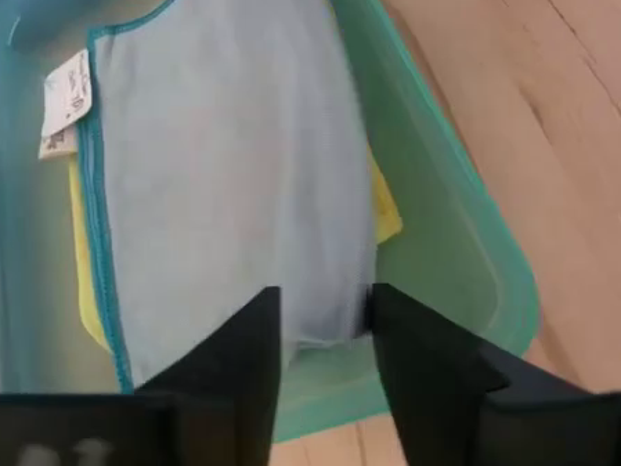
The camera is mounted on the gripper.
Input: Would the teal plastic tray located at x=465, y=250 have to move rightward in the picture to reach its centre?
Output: No
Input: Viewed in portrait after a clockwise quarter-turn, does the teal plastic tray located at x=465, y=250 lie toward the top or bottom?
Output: Bottom
